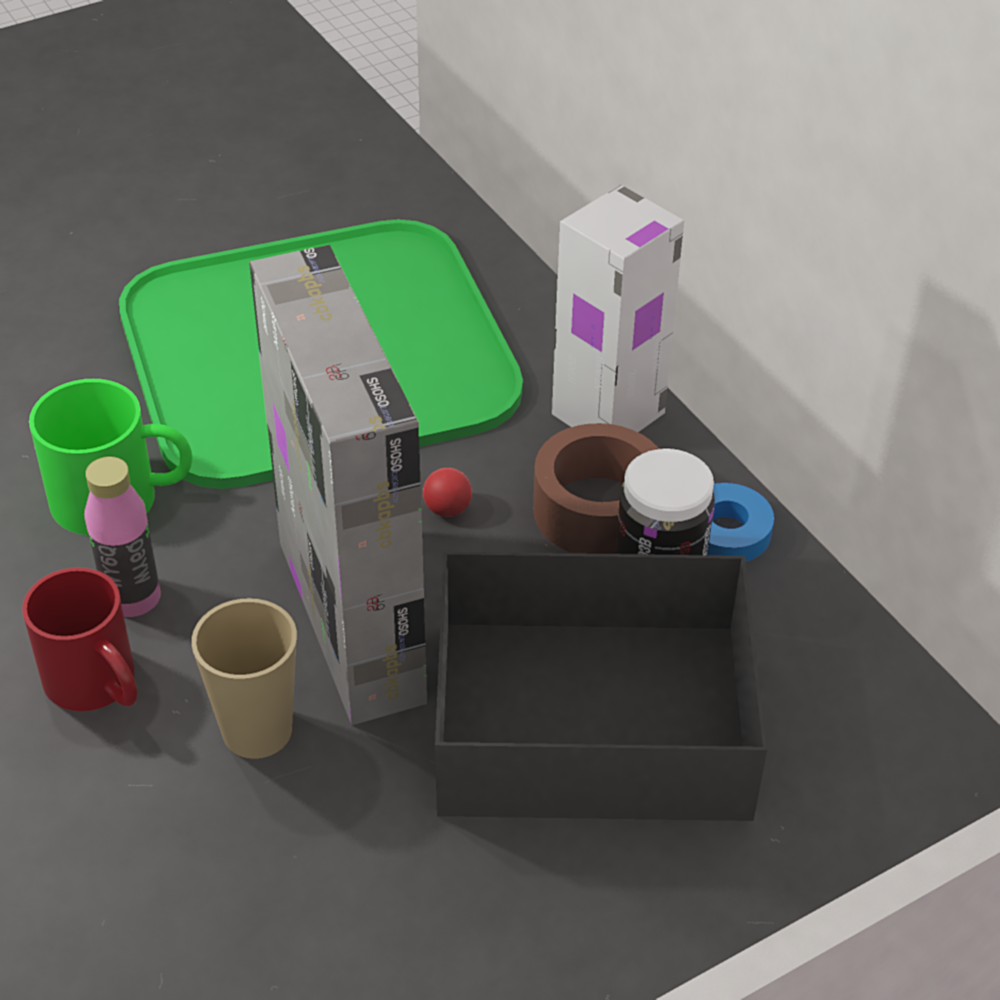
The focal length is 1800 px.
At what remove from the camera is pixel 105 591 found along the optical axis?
131.6 cm

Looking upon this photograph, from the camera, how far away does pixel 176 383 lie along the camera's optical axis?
1.571 metres

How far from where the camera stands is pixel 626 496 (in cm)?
133.9

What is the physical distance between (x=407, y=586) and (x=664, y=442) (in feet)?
1.237

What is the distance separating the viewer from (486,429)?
153.6cm

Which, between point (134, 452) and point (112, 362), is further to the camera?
point (112, 362)

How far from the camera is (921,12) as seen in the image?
4.774 feet

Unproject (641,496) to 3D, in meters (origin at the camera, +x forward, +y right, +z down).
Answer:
(1.323, 0.104, -0.003)

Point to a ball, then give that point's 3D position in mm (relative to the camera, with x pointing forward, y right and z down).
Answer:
(447, 492), at (1436, -42, -6)

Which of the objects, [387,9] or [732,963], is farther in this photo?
[387,9]

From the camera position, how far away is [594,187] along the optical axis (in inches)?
80.39

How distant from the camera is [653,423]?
154.6 cm

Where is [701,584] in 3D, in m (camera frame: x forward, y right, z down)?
(1.344, 0.150, 0.063)

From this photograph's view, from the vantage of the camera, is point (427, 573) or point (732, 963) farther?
point (427, 573)

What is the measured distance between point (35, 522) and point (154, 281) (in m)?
0.313

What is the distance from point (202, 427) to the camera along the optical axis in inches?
60.30

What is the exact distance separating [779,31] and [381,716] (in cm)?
74.4

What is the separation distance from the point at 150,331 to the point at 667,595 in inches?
22.09
